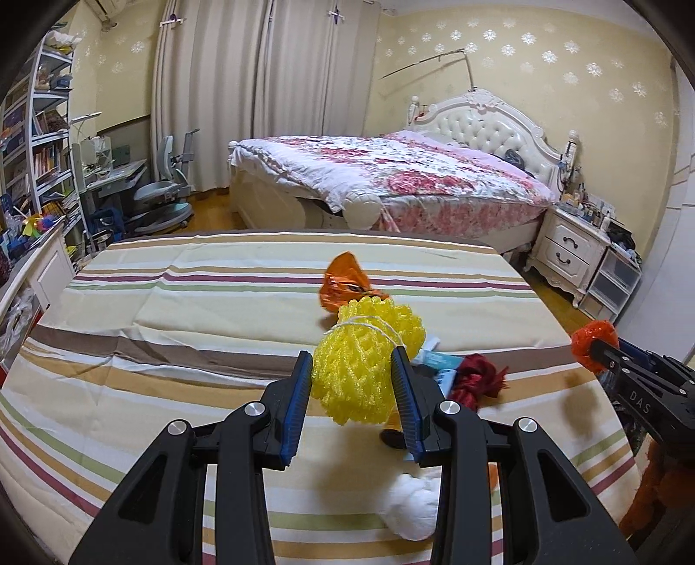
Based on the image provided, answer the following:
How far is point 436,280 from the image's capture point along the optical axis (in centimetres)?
34.0

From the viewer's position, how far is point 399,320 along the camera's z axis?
13.2cm

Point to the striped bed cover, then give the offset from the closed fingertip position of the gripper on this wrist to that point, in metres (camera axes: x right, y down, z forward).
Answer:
(173, 313), offset (-0.196, -0.012, 0.115)

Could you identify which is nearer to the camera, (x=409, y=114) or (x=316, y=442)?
(x=316, y=442)

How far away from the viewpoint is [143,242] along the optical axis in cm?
37.5

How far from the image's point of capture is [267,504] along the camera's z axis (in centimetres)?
12.2

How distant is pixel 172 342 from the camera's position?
215 millimetres

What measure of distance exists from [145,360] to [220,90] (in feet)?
9.15

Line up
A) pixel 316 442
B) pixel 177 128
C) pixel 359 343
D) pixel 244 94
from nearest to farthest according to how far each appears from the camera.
pixel 359 343
pixel 316 442
pixel 177 128
pixel 244 94

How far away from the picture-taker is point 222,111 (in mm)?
1938

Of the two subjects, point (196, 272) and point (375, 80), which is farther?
point (375, 80)

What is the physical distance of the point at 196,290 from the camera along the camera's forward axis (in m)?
0.28

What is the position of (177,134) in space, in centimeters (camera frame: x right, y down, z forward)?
(-166.8, -151.2, 180.8)

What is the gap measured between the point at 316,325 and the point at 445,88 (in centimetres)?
299.7

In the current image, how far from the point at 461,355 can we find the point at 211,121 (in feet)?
9.31

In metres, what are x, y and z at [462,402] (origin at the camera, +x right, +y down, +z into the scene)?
(0.084, 0.083, 0.176)

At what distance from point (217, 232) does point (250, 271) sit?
15.3 centimetres

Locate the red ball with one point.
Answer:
(592, 334)

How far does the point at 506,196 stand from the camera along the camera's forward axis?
3.473 ft
